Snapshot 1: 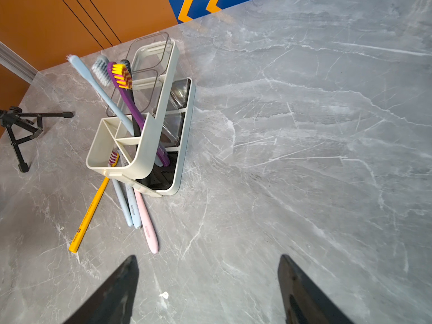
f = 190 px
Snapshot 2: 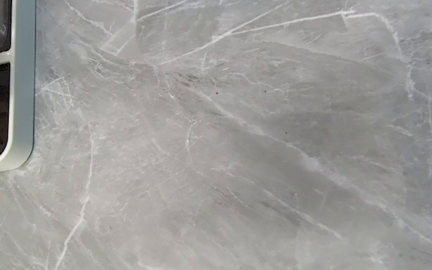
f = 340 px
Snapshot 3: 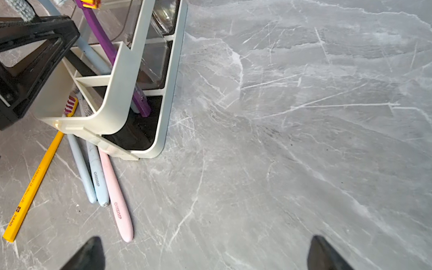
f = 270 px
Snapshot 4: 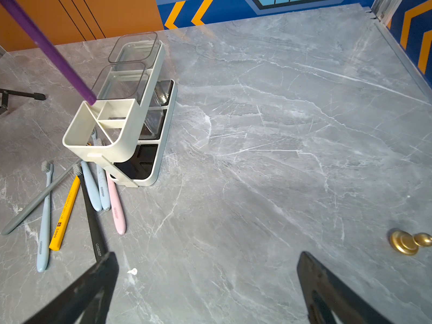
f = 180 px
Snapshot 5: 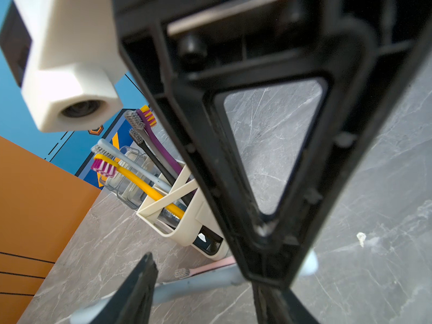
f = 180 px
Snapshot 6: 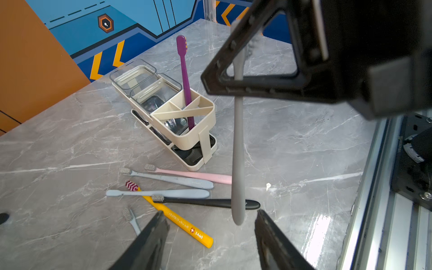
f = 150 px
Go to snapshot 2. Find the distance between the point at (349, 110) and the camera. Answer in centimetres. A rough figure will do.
~21 cm
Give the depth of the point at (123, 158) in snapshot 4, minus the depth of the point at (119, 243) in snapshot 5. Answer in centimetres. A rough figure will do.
-14 cm
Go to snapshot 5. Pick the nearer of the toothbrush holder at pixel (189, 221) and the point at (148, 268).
the point at (148, 268)
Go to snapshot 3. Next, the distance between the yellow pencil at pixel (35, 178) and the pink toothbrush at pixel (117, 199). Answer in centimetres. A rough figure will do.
~13 cm
